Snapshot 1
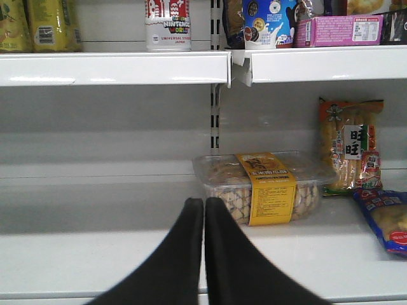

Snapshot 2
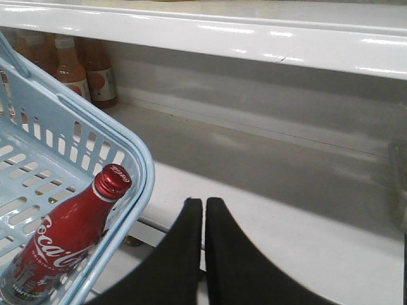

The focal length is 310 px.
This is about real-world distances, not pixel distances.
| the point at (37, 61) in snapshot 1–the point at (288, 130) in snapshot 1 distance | 525 millimetres. |
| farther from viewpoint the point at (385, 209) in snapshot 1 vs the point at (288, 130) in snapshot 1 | The point at (288, 130) in snapshot 1. |
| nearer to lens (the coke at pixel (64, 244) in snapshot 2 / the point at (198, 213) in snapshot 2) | The point at (198, 213) in snapshot 2. |
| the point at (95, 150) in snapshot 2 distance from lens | 345 millimetres. |
